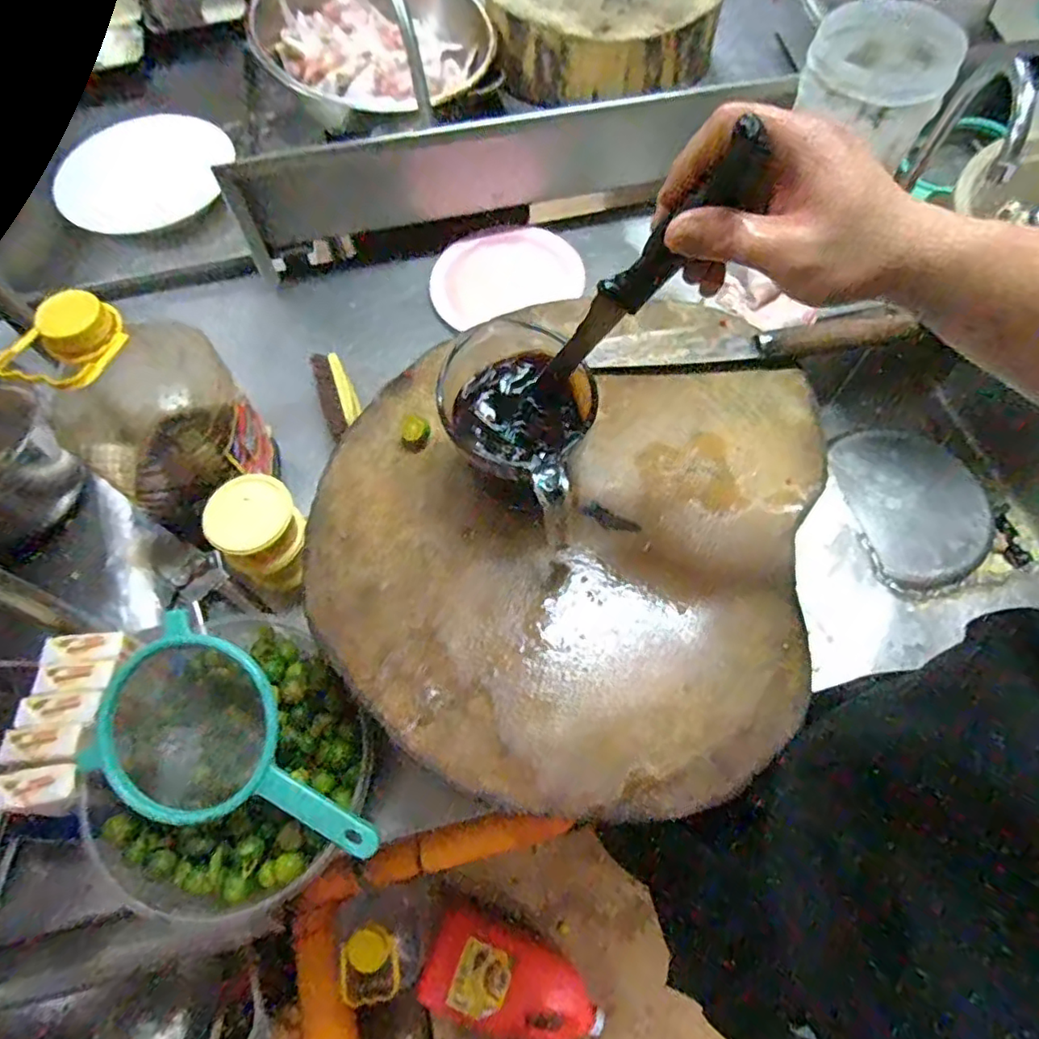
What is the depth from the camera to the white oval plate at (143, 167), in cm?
92.5
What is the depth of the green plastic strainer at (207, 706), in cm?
51.9
